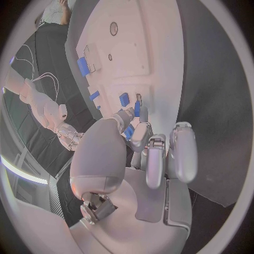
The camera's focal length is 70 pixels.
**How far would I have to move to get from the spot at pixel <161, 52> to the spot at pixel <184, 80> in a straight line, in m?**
0.044

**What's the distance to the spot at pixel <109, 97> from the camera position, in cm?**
23.8

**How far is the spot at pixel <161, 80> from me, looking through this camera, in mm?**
95

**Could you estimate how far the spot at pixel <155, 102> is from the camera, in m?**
0.129

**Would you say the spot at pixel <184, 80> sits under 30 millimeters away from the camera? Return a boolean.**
False

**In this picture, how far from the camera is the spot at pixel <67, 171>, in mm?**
873

